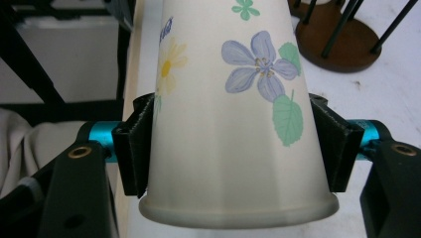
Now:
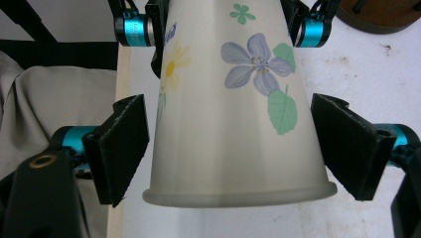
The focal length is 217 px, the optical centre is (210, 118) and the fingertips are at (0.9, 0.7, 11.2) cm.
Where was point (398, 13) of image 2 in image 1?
[359, 56]
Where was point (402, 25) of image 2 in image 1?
[364, 64]
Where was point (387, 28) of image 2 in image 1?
[353, 68]
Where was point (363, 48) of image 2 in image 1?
[337, 84]
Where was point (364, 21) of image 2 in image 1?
[333, 63]
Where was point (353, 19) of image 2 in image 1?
[324, 62]
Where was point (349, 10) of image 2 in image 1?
[318, 56]
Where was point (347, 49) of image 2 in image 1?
[323, 86]
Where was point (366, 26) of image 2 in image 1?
[335, 67]
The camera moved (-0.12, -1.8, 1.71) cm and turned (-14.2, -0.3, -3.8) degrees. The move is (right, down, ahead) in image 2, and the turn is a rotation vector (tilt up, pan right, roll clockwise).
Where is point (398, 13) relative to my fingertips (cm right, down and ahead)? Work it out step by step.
Same point in image 1: (359, 56)
Lens distortion: small
Without the rotation = (359, 56) rotated by (14.2, 0.3, 3.8) degrees = (383, 3)
Shift in x = 383 − 398 = -15 px
Pixels from centre = 383 − 210 = 173 px
Depth = (focal length × move right − pixels from centre × move ahead) / shift = (217 × (-0.12) − 173 × 1.71) / (-15) = (-26.04 − 295.83) / (-15) = -321.87 / (-15) = 21.5 cm
Right of the camera ≈ 18.8 cm
Down from the camera ≈ -10.6 cm
Offset = (right, down, depth) − fingertips = (18.8, -10.6, 21.5) − (0.9, 0.7, 11.2) = (17.9, -11.3, 10.3) cm
Is that point where the fingertips would close? no
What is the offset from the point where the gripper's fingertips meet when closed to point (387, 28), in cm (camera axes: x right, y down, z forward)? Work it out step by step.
Same point in image 1: (353, 68)
Lens distortion: small
Without the rotation = (353, 68) rotated by (14.2, 0.3, 3.8) degrees = (373, 17)
Shift in x = 373 − 387 = -14 px
Pixels from centre = 373 − 210 = 163 px
Depth = (focal length × move right − pixels from centre × move ahead) / shift = (217 × (-0.12) − 163 × 1.71) / (-14) = (-26.04 − 278.73) / (-14) = -304.77 / (-14) = 21.8 cm
Right of the camera ≈ 18.0 cm
Down from the camera ≈ -9.2 cm
Offset = (right, down, depth) − fingertips = (18.0, -9.2, 21.8) − (0.9, 0.7, 11.2) = (17.1, -9.9, 10.6) cm
Is that point where the fingertips would close? no
